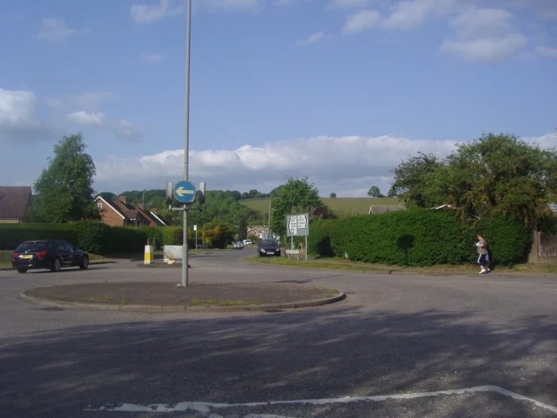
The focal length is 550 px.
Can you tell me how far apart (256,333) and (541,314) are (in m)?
6.21

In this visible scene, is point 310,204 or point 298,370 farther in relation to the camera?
point 310,204

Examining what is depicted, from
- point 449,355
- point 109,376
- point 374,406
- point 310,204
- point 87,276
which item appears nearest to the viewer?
point 374,406

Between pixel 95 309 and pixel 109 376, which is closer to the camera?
pixel 109 376

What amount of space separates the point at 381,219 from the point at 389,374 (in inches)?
921

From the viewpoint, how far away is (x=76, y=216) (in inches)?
2108

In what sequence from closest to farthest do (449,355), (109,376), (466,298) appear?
1. (109,376)
2. (449,355)
3. (466,298)

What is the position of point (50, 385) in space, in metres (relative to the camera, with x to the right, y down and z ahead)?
(-2.38, 1.84, 5.70)

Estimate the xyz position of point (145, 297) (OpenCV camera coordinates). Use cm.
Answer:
(-302, 201, 1241)

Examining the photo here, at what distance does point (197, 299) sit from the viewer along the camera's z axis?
39.5ft

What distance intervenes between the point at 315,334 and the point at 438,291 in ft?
25.7

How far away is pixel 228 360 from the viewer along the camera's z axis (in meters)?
6.89

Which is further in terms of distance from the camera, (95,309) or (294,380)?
(95,309)

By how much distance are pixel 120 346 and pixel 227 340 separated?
5.00 feet

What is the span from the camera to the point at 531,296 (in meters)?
14.3

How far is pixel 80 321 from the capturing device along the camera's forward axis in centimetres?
984

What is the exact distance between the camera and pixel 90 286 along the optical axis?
14781 mm

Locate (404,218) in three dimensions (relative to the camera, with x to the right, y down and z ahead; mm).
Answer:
(6287, 471, 27359)

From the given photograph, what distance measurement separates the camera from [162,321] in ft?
32.7

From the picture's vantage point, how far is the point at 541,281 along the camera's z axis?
67.1ft

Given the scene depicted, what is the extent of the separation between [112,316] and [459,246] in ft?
63.3

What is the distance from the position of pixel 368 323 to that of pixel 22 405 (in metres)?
6.21

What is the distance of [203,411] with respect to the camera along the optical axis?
498cm
